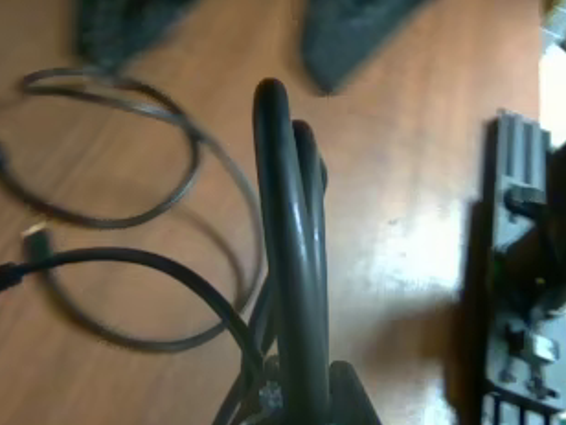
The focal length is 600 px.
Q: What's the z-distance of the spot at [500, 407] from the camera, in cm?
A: 40.8
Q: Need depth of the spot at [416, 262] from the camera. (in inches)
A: 19.1
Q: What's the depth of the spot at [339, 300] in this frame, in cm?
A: 44.8
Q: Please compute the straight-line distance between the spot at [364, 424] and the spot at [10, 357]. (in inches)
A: 13.8
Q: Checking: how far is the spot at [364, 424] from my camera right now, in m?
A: 0.073
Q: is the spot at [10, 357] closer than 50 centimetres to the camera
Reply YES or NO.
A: YES.
